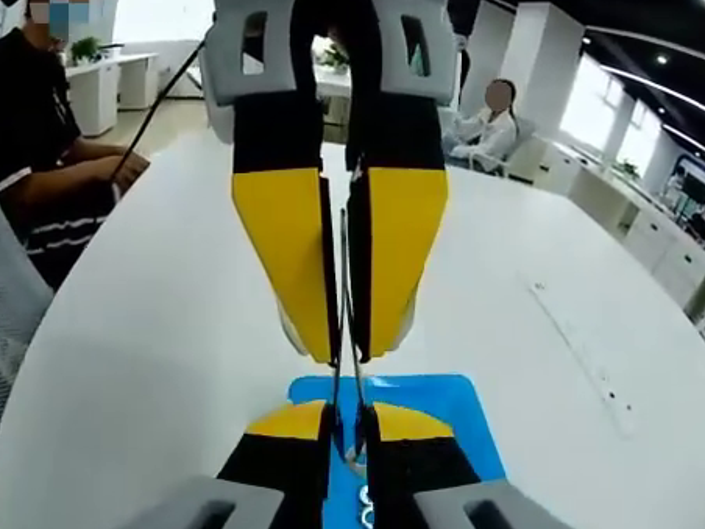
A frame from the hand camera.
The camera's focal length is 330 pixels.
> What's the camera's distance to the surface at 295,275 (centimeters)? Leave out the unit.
7.5
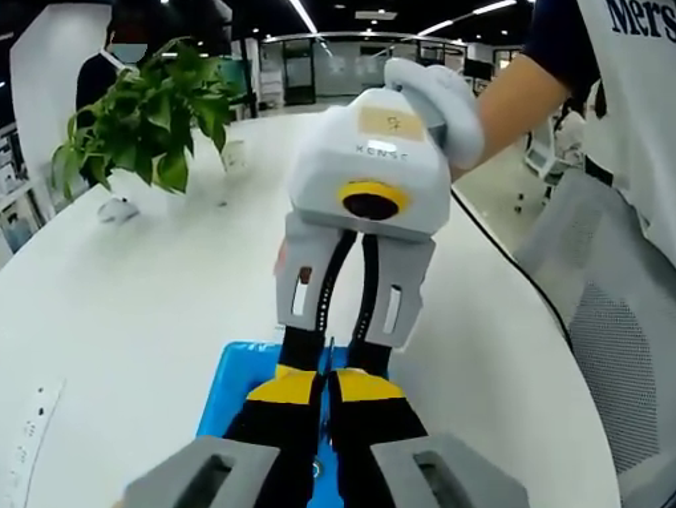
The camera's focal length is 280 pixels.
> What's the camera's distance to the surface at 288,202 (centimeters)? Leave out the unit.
51.5
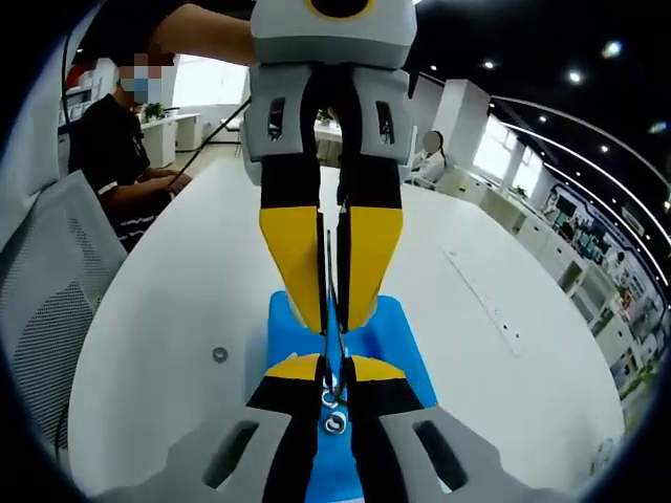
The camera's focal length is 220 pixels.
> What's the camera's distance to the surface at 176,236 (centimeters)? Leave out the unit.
28.4
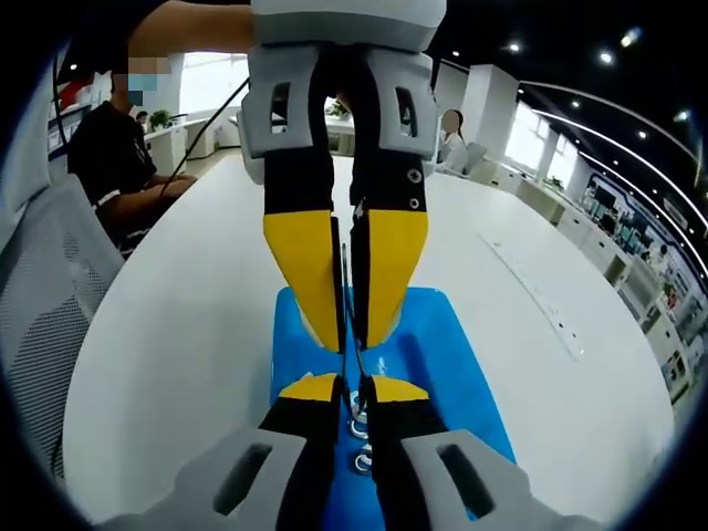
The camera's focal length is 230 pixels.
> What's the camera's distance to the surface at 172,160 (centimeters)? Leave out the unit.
217.1
